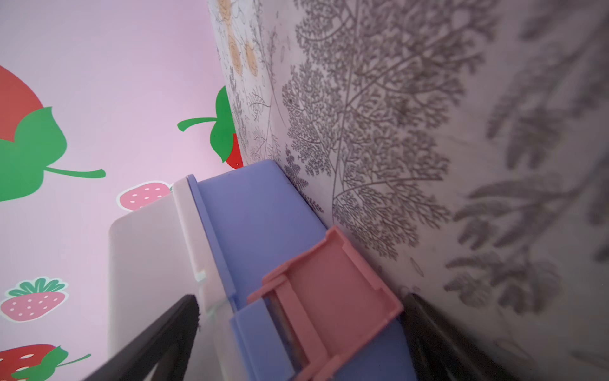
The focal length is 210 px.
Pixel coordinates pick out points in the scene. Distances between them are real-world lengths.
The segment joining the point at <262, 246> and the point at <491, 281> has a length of 0.100 meters.
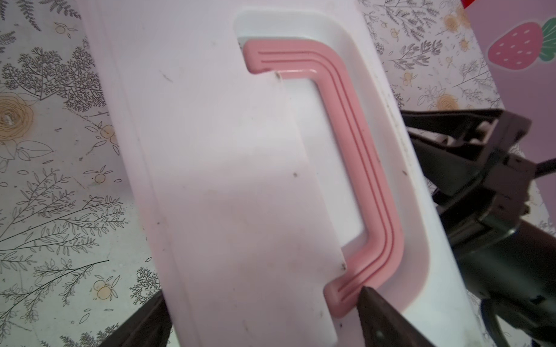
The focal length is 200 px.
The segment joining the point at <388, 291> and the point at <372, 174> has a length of 0.055 meters.
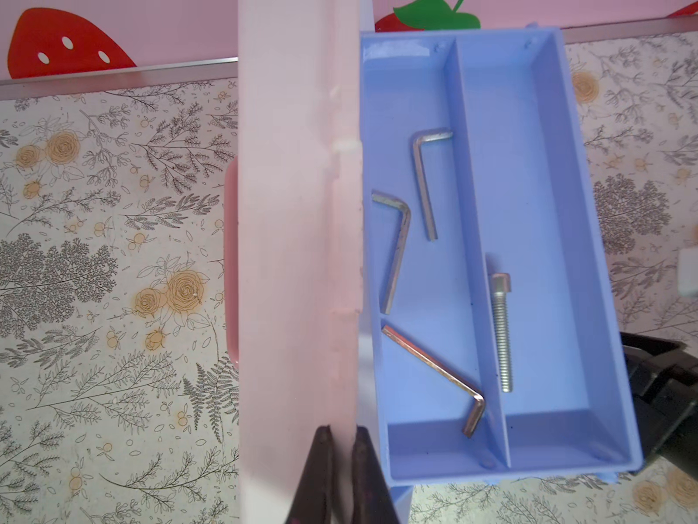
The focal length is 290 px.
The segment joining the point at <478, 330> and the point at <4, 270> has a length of 0.485 meters.
